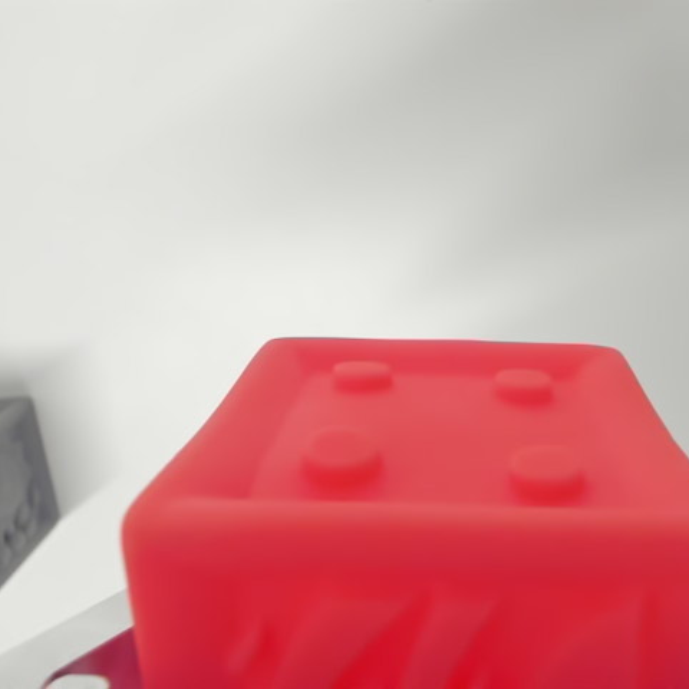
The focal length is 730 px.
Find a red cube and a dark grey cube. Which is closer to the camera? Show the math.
Red cube: at (392, 516), depth ≈ 6.6 cm
Dark grey cube: at (15, 495), depth ≈ 25.8 cm
Comparison: 6.6 < 25.8
Closer: red cube
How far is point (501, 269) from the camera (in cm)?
25.8
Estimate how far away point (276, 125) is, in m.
0.244
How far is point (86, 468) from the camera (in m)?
0.282
